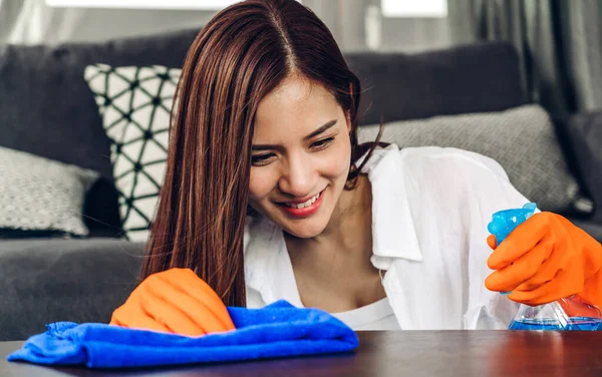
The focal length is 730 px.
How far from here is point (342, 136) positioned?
1136mm

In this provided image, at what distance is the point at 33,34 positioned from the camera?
273 centimetres

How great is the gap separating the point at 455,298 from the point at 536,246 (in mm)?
334

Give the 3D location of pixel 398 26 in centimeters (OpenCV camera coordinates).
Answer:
(39, -65, 296)

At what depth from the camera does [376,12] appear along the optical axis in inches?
115

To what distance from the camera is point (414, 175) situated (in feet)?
4.33

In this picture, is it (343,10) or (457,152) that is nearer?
(457,152)

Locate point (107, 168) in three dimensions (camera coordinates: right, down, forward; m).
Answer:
(-0.57, -0.06, 2.17)

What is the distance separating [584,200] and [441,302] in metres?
1.12

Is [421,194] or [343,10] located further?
[343,10]

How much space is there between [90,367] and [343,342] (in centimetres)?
21

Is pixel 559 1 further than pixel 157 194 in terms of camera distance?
Yes

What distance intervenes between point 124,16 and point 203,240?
190cm

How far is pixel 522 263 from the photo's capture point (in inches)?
35.2

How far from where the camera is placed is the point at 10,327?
4.80ft

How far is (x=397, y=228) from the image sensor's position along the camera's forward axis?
1.25m

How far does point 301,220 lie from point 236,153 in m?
0.15

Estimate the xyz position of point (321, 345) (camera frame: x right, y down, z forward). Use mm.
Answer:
(17, 131, 611)

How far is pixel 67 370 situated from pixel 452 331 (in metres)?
0.35

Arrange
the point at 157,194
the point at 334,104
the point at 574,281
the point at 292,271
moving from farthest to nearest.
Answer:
1. the point at 157,194
2. the point at 292,271
3. the point at 334,104
4. the point at 574,281

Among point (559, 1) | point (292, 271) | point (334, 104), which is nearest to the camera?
point (334, 104)

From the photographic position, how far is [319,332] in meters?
0.62

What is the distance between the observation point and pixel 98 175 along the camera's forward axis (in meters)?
2.11
